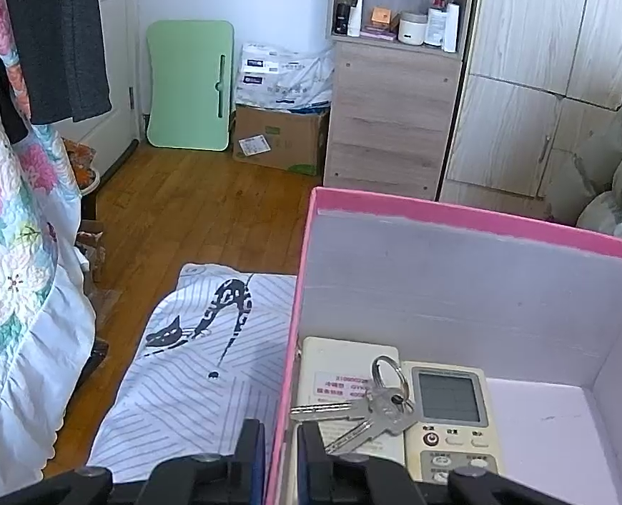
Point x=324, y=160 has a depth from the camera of 221.9 cm.
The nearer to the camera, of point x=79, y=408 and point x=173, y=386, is point x=173, y=386.
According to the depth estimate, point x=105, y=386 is 116.0 cm from the camera.
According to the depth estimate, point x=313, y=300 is 27.9 cm from the camera.
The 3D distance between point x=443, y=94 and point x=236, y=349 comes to 176.1 cm.
